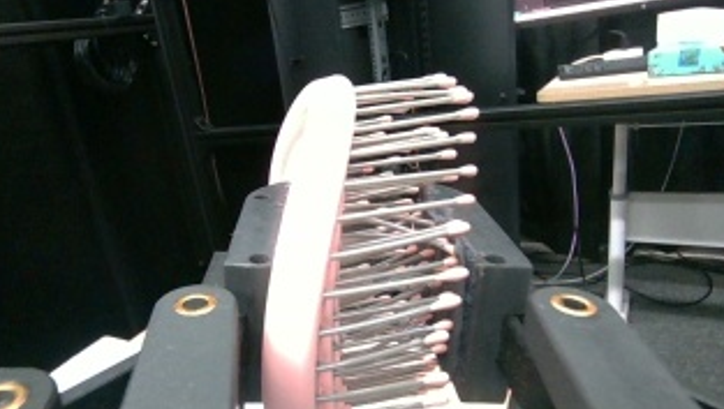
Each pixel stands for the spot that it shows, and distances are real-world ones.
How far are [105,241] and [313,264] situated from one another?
1322 mm

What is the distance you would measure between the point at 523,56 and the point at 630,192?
0.598 m

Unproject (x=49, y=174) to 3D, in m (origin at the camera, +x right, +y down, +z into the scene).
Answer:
(-0.717, -0.070, 1.092)

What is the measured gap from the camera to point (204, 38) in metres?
1.288

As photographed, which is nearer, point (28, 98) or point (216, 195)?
point (28, 98)

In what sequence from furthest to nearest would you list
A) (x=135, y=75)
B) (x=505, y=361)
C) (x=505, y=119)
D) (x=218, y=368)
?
(x=135, y=75) → (x=505, y=119) → (x=505, y=361) → (x=218, y=368)

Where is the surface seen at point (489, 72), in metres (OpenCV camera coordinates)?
(0.358, -0.375, 1.476)

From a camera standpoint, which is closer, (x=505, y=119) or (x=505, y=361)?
(x=505, y=361)

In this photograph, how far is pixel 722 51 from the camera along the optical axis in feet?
3.248

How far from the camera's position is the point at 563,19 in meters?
1.338

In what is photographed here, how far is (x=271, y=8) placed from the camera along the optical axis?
4.031ft

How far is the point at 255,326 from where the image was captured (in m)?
0.080

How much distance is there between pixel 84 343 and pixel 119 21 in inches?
31.21

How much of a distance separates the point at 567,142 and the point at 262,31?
3.062ft

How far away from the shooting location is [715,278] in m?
1.753

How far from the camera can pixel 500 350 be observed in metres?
0.084

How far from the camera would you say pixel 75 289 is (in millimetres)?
1155

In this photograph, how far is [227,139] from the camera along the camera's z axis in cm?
130.5

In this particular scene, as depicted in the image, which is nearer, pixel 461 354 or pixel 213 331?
pixel 213 331

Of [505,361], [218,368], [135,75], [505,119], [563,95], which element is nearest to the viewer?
[218,368]

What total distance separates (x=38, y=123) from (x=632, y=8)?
1.419 metres

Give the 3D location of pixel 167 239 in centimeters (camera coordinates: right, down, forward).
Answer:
(-55.4, 9.9, 138.8)

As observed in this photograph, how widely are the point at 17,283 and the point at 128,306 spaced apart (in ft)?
1.010
